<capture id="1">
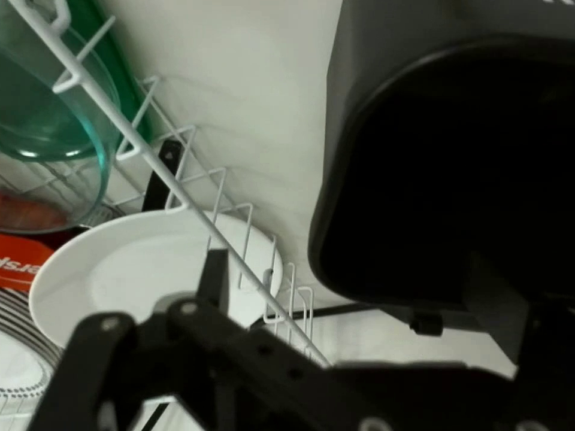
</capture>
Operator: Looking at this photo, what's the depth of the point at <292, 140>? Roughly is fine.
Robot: about 13 in
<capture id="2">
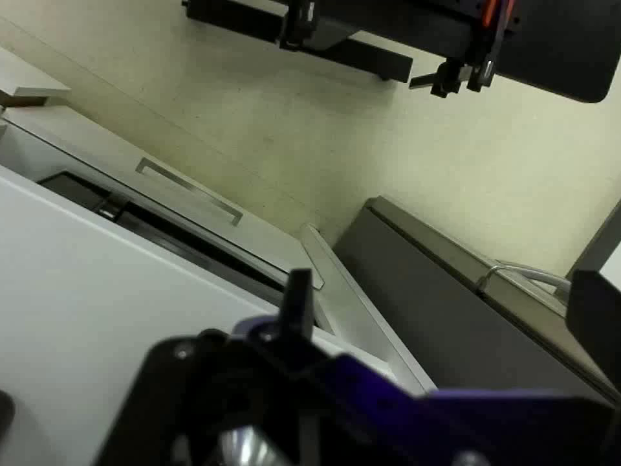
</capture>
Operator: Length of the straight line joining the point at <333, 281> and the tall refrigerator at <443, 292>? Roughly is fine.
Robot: about 12 in
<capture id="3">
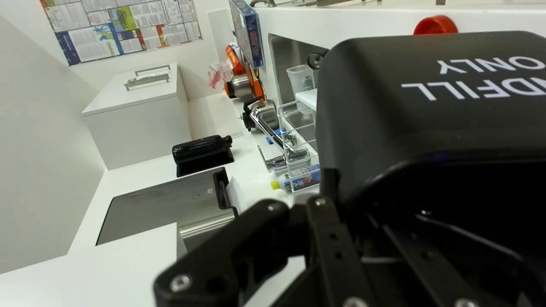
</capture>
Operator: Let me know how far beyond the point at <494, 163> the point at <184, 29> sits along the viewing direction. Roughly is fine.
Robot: about 77 in
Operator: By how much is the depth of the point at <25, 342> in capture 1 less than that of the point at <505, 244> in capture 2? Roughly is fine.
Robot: 60 in
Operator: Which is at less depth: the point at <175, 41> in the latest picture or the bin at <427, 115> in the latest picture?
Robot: the bin at <427, 115> in the latest picture
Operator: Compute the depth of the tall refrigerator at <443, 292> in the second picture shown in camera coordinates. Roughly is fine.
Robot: about 40 in
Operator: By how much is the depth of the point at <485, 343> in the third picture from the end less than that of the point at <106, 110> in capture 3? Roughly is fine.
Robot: 38 in
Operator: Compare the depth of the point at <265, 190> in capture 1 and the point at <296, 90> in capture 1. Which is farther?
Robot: the point at <265, 190> in capture 1
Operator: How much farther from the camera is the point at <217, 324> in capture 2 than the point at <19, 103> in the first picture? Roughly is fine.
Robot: 12 in
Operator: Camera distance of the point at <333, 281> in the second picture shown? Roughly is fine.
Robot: about 49 in
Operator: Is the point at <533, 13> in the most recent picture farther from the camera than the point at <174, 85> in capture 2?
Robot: no
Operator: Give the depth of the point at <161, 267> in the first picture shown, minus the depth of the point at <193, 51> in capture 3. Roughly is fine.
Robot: -68 in
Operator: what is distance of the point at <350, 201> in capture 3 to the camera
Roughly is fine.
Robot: about 5 in
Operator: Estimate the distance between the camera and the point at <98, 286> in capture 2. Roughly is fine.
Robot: about 22 in
